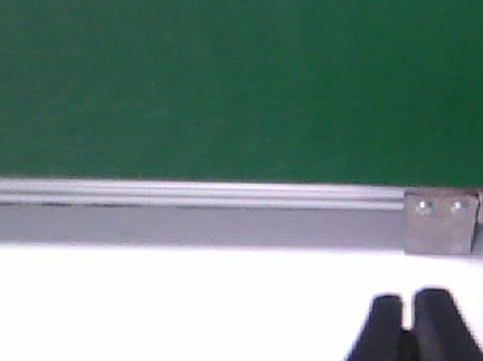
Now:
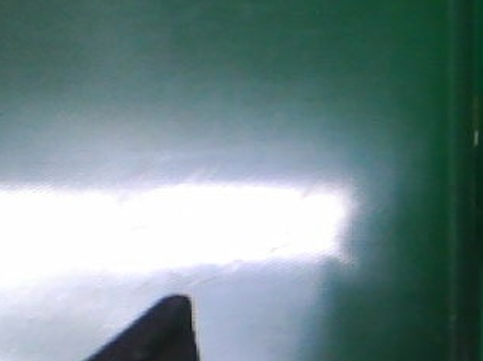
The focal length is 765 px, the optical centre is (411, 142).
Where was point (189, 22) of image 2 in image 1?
[460, 6]
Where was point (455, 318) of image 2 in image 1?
out of view
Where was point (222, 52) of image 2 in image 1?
[480, 20]
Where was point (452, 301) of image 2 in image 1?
out of view
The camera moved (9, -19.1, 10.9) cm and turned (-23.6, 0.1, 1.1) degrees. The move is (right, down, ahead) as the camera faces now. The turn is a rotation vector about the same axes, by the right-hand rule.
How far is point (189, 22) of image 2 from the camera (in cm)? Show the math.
In image 1: (460, 6)
Lens distortion: small
Without the rotation = (460, 6) rotated by (23.6, -0.1, -1.1) degrees = (461, -369)
Disparity in y = -369 - 22 = -391 px
Pixels from centre = -369 - 142 = -511 px
Depth = (focal length * move down - pixels from centre * move ahead) / disparity = (765 * (-19.1) - (-511) * 10.9) / (-391) = (-14611.5 - (-5569.9)) / (-391) = -9041.6 / (-391) = 23.1 cm
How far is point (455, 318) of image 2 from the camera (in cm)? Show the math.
In image 1: out of view, so can't triangulate
Depth by eye ≈ 22.1 cm
